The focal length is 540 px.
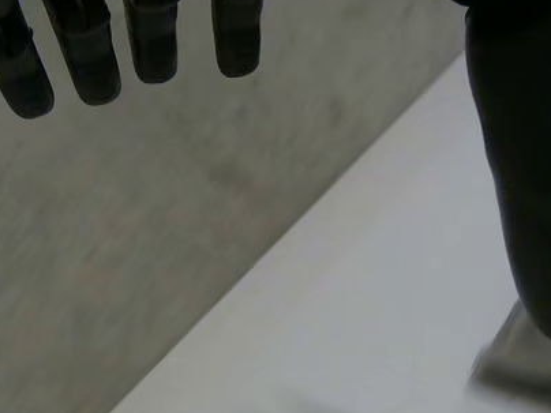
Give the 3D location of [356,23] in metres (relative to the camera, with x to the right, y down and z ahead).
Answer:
(0.111, -0.250, 0.762)

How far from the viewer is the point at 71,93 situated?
57.6 centimetres

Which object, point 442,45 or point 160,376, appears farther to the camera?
point 442,45

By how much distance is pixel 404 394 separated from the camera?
13.04 inches

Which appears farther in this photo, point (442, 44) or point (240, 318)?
point (442, 44)

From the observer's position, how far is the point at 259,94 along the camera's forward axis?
0.684 m

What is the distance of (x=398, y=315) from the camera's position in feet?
1.336

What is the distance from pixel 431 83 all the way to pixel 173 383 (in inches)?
22.41

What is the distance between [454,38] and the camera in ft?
2.777

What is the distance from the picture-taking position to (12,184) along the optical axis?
541 millimetres

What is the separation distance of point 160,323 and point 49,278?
13.1 cm

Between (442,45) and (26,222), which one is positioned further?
(442,45)

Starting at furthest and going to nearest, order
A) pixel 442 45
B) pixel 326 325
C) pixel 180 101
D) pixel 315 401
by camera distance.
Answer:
1. pixel 442 45
2. pixel 180 101
3. pixel 326 325
4. pixel 315 401

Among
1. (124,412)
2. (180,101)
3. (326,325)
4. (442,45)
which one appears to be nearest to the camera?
(326,325)

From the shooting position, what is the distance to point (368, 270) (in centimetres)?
48.6

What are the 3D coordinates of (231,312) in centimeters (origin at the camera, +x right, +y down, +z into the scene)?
(-4.9, 11.7, 58.2)

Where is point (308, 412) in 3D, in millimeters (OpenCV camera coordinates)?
(23, 145, 367)

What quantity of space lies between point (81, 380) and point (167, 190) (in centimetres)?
23.2

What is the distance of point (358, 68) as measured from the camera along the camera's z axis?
2.484ft

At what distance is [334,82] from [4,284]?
0.479 metres

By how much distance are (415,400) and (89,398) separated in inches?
15.03

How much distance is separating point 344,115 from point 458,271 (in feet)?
1.227

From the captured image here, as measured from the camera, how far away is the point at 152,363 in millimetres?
590
